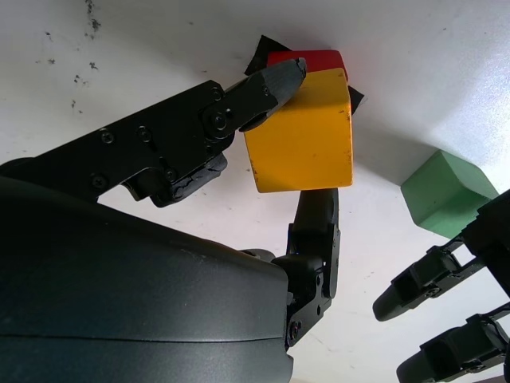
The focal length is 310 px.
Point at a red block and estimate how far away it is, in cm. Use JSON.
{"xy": [319, 60], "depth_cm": 19.6}
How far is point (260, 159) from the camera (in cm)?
14.4
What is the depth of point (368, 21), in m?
0.195
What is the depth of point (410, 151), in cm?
25.6
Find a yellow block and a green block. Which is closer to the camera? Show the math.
Yellow block: at (300, 151), depth ≈ 13.5 cm
Green block: at (445, 191), depth ≈ 23.3 cm
Comparison: 13.5 < 23.3
Closer to the camera: yellow block
